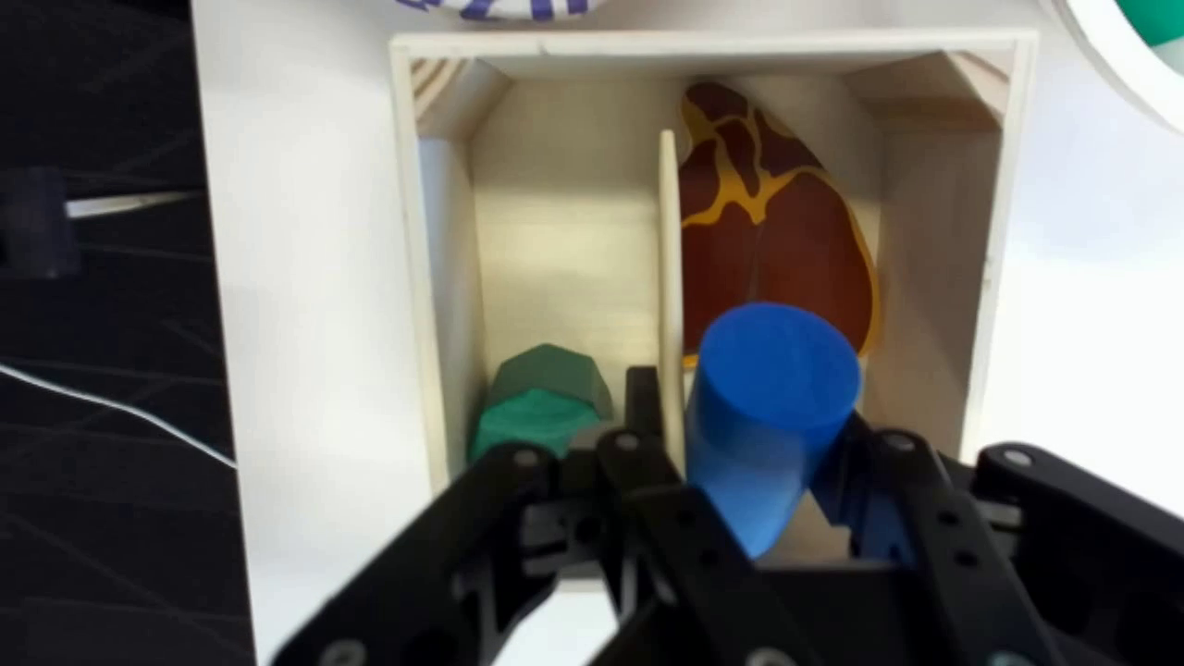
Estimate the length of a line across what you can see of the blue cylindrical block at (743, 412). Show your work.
Physical span ≈ 2.9 cm
Endpoints: (694, 384), (822, 458)
Apparent span = √((822 - 694)² + (458 - 384)²) = 148 px
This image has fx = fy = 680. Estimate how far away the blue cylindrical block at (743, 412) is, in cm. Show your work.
Distance from the camera = focal length × physical span / apparent span = 680 × 2.9 / 148 = 13.3 cm
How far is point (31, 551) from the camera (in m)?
1.014
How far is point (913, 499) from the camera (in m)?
0.101
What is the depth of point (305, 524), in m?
0.240
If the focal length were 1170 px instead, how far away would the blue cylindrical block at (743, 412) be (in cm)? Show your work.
Distance from the camera = focal length × physical span / apparent span = 1170 × 2.9 / 148 = 22.9 cm
